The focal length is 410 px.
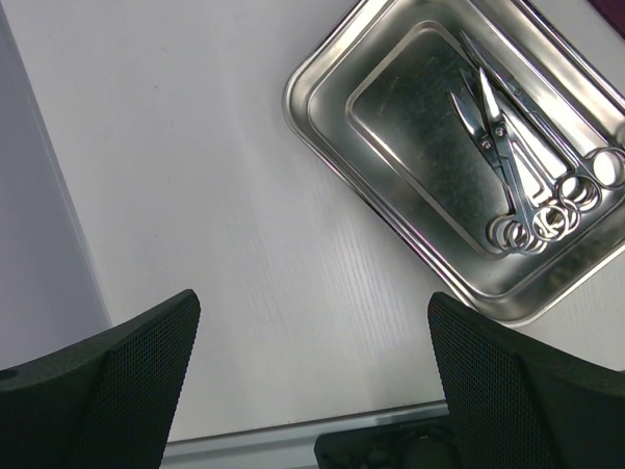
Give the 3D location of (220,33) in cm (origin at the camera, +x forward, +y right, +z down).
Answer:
(32.6, -7.3, -16.0)

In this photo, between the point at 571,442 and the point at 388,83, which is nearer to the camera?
the point at 571,442

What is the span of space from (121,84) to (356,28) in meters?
0.205

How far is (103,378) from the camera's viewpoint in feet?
0.272

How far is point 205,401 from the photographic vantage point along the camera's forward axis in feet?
1.263

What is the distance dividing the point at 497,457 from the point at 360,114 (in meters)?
0.266

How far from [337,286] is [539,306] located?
15.1 centimetres

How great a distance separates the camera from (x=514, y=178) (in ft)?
0.981

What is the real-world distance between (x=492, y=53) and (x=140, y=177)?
0.300 m

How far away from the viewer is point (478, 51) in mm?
292

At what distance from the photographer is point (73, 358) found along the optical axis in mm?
85

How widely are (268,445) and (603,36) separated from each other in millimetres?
426

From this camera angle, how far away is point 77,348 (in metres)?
0.090

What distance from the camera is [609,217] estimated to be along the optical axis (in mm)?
289

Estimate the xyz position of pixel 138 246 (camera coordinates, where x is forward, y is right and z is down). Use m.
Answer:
(0.371, -0.159, 0.012)

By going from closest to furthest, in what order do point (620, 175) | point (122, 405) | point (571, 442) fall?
1. point (571, 442)
2. point (122, 405)
3. point (620, 175)

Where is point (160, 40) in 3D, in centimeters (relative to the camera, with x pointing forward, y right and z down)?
(33.6, -12.5, -16.0)

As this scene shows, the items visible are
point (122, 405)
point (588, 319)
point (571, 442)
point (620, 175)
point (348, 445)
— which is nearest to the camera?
point (571, 442)

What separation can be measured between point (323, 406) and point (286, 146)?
231 millimetres

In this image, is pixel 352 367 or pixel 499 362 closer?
pixel 499 362

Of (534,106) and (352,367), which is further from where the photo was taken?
(352,367)

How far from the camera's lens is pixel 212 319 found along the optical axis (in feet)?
1.211

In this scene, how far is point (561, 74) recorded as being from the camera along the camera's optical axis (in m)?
0.277
